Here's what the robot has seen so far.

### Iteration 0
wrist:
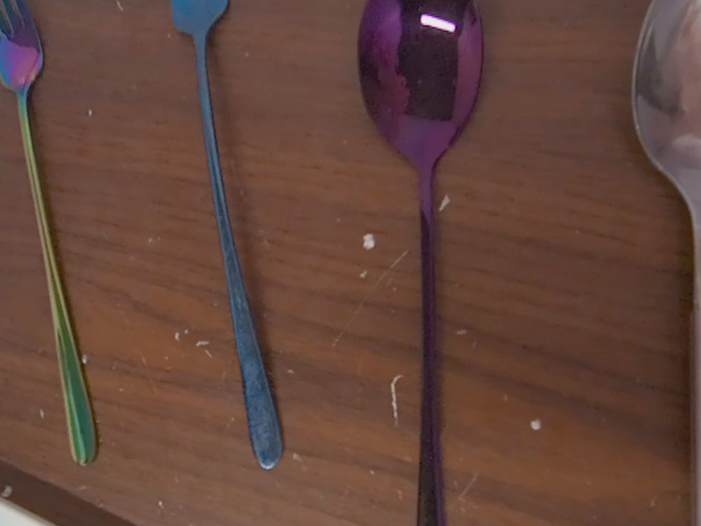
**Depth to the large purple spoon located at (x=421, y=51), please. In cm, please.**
20.4


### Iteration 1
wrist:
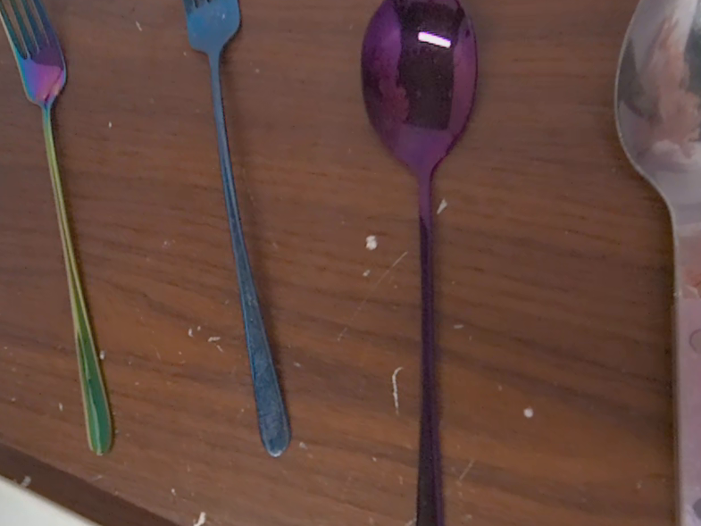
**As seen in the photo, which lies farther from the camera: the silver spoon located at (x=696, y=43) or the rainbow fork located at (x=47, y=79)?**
rainbow fork

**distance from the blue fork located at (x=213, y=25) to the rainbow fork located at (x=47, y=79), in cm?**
8.4

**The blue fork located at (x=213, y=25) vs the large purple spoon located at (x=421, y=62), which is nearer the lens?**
large purple spoon

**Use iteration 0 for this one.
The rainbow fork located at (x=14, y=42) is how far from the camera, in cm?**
25.7


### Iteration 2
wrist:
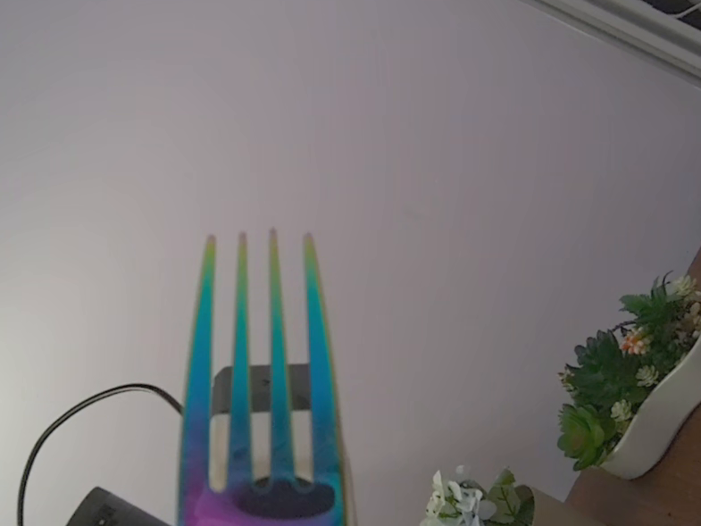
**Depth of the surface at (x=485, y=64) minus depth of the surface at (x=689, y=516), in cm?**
23.9

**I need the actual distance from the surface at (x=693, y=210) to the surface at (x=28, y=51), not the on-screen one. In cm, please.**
73.9

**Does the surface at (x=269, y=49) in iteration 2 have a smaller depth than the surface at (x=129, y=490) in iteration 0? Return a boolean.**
False


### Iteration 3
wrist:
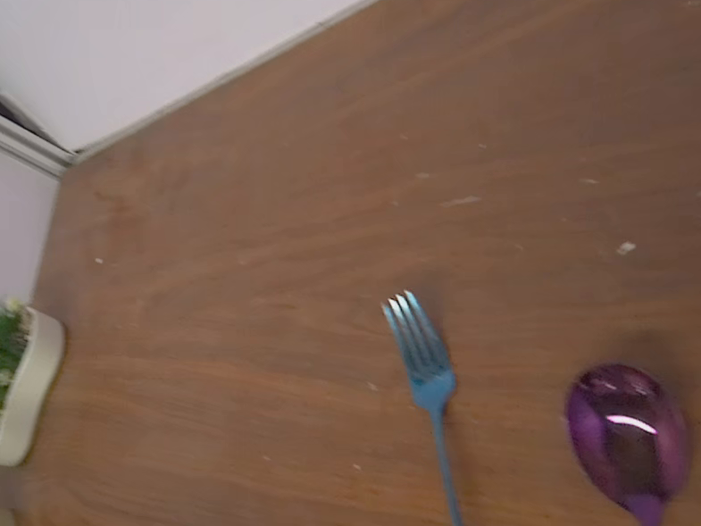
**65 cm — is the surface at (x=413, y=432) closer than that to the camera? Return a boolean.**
True

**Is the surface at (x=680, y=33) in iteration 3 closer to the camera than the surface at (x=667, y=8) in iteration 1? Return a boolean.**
False

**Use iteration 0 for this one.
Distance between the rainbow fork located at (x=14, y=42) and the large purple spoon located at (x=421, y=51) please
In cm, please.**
17.7

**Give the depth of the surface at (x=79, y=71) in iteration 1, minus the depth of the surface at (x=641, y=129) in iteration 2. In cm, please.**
-44.4

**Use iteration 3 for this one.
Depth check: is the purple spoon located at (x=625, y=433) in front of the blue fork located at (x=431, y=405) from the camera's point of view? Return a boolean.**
True

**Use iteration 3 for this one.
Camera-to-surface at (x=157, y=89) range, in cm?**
62.2

